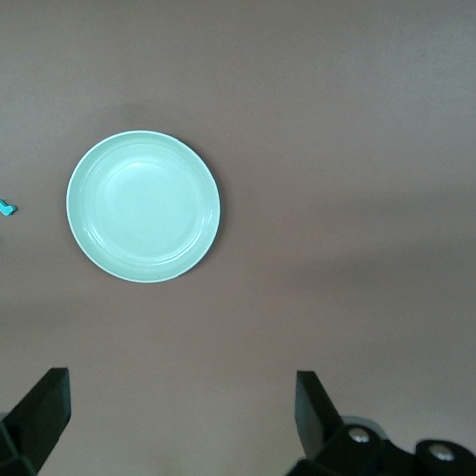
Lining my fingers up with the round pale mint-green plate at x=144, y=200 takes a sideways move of 0.076 metres to the left.
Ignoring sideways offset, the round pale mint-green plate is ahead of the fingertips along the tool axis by 0.363 metres.
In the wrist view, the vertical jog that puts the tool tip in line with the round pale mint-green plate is 0.070 metres up.
